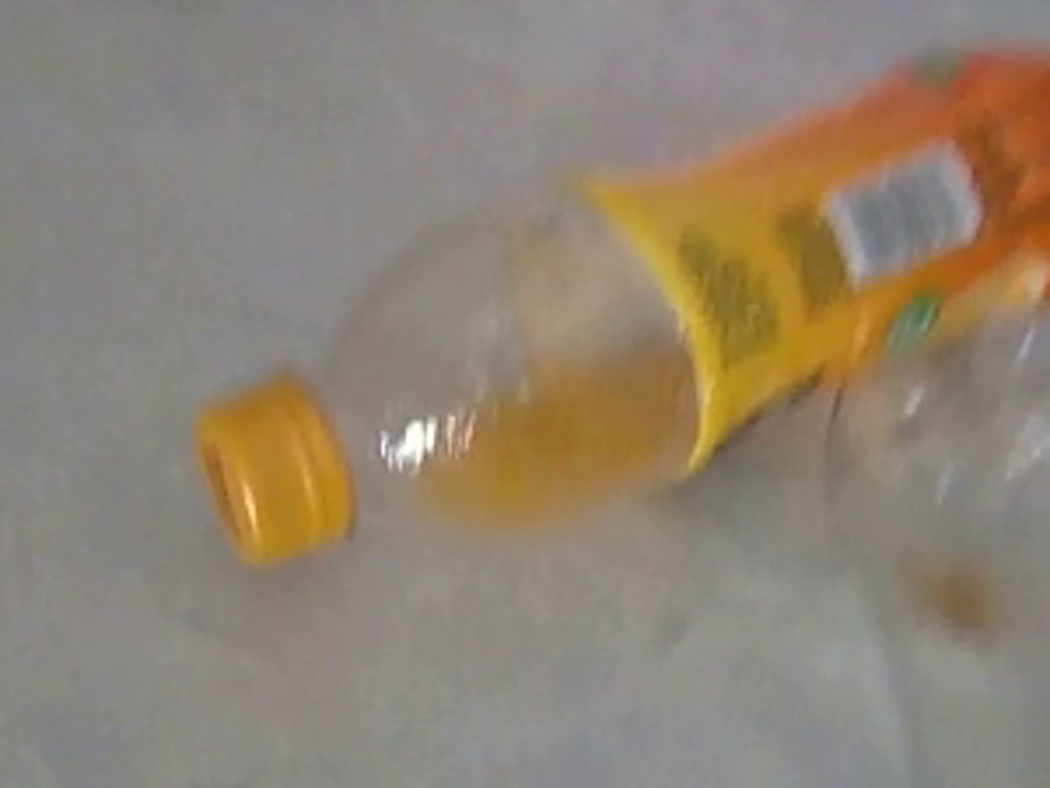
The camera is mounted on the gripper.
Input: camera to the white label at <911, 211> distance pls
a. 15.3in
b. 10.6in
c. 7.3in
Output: b
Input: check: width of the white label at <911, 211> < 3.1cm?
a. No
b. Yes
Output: b
